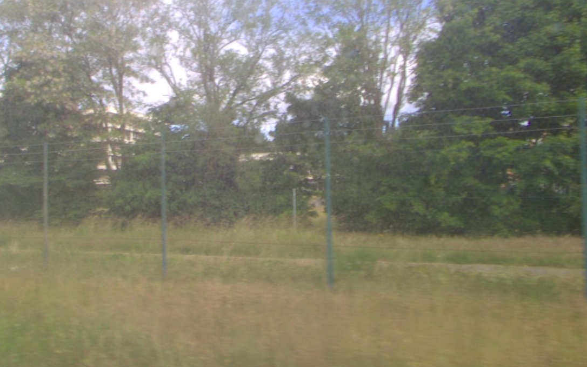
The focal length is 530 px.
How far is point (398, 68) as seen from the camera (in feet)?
66.1

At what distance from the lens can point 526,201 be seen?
63.6 ft

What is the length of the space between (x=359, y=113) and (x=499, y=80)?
5.03m

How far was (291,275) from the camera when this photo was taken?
29.5ft

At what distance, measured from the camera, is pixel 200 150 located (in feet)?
78.8

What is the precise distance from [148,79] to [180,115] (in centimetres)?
366

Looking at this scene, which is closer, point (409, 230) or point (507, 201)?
point (507, 201)

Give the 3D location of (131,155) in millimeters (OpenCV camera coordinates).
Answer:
(-7039, -1193, 22344)

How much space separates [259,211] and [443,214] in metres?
7.01

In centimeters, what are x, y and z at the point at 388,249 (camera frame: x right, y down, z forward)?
(237, 165, 1416)

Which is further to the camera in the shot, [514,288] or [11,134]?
[11,134]

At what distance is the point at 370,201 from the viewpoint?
2029 centimetres

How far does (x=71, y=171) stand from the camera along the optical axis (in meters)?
24.6

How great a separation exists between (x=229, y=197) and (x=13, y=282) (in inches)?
580

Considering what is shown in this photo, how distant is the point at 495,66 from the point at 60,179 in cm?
1807

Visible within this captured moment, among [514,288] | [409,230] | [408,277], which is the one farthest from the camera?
[409,230]

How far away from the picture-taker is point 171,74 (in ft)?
74.6

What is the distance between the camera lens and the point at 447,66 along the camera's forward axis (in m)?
18.8

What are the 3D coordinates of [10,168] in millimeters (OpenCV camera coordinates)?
(-13326, -683, 23418)

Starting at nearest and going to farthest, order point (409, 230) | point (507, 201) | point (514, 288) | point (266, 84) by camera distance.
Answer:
point (514, 288) < point (507, 201) < point (409, 230) < point (266, 84)

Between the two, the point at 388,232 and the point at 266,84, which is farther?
the point at 266,84

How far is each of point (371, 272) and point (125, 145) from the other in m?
16.3

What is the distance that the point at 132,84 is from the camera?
24.2 m
